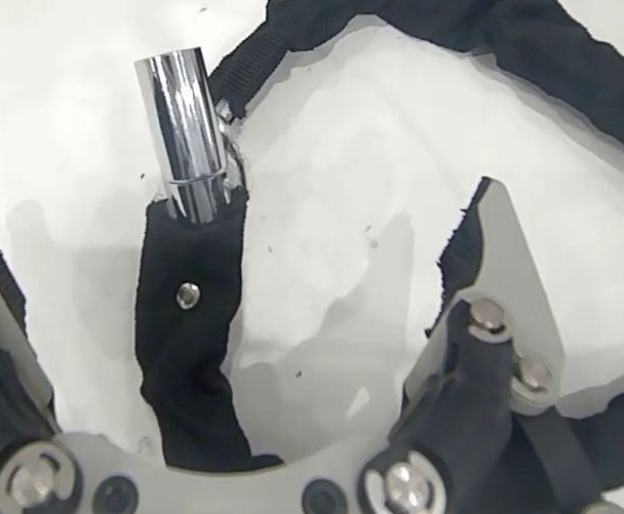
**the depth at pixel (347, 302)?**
163 millimeters

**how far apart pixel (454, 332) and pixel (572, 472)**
26 millimeters

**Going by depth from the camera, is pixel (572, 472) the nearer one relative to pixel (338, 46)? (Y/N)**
Y

